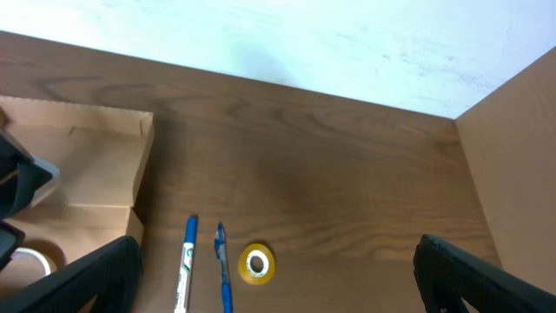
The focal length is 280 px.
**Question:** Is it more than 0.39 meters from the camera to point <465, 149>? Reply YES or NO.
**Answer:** YES.

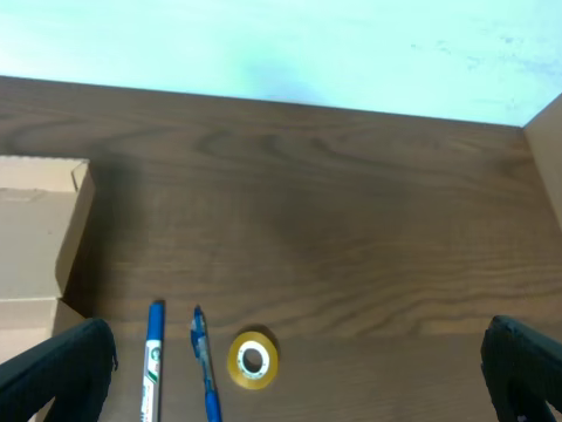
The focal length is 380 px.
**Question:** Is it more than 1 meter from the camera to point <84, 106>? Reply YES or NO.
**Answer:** NO.

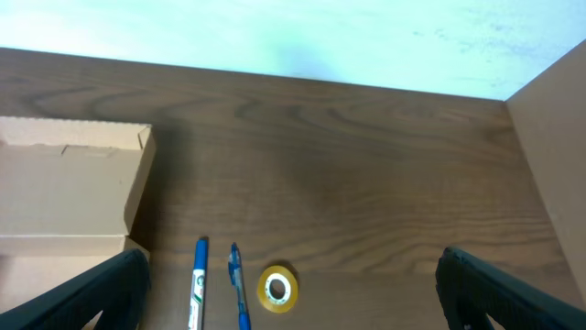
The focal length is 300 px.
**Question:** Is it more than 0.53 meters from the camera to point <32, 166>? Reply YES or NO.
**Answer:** NO.

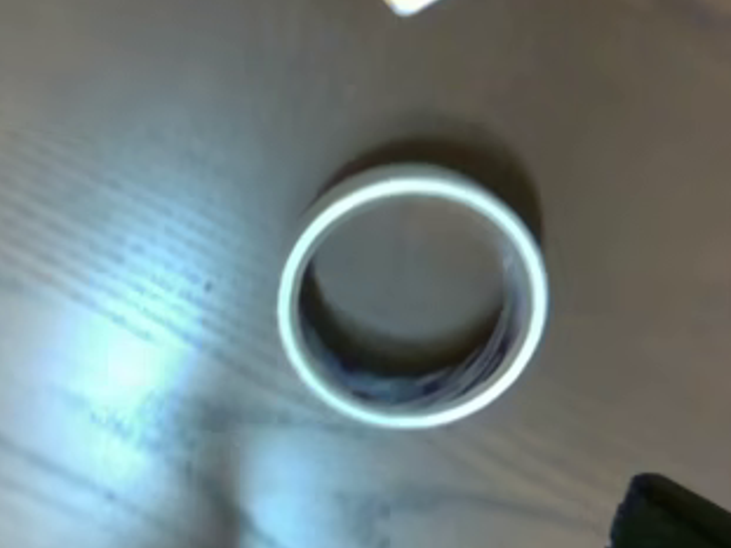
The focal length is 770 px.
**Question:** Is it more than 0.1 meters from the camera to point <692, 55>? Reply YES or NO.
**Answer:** YES.

